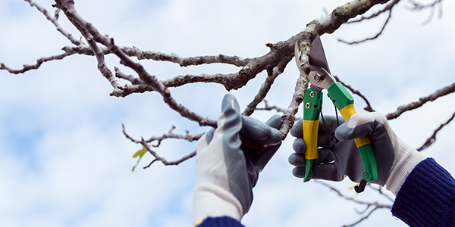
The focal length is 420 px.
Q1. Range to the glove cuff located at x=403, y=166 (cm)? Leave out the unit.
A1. 53.9

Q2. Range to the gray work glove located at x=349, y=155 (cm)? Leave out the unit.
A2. 56.2

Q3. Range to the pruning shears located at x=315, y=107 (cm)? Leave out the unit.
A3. 53.5

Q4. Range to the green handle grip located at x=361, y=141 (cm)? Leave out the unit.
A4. 52.0

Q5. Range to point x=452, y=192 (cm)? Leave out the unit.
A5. 50.7

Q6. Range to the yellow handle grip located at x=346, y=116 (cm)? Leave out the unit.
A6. 52.6

